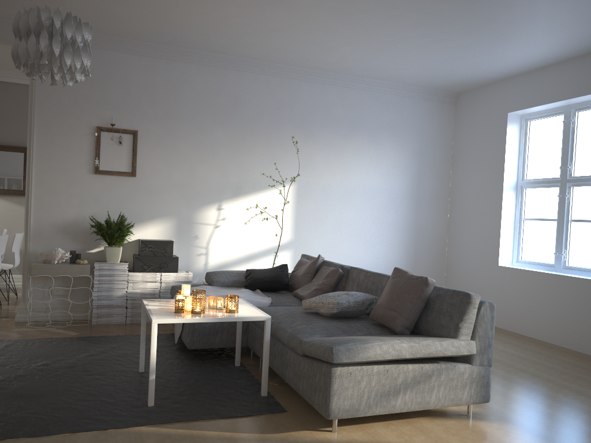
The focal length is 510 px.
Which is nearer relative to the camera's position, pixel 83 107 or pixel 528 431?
pixel 528 431

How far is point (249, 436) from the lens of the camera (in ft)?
8.54

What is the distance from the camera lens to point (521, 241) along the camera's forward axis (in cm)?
577

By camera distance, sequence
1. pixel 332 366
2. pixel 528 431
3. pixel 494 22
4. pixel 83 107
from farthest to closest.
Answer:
1. pixel 83 107
2. pixel 494 22
3. pixel 528 431
4. pixel 332 366

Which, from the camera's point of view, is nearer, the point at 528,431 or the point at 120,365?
the point at 528,431

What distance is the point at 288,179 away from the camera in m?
5.79

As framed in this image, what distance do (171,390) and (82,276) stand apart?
234 centimetres

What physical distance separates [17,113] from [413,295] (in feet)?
19.4

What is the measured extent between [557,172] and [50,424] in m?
5.12

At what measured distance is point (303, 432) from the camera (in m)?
2.69

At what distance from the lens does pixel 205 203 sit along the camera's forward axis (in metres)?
5.46

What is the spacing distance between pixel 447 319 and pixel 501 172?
3353 millimetres

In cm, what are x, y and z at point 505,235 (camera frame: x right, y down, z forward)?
(238, 7, 578)

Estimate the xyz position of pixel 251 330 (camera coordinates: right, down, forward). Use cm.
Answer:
(-34, 77, 389)

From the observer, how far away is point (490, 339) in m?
2.99

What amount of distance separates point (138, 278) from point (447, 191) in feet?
13.0

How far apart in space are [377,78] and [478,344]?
3.88 m

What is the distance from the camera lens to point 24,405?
9.34 ft

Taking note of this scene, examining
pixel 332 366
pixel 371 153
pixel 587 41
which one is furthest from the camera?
pixel 371 153

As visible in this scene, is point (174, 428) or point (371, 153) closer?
point (174, 428)

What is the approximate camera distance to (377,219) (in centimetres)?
623

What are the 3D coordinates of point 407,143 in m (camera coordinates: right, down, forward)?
(1.38, -1.07, 6.34)

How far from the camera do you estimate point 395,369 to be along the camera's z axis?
9.06 feet
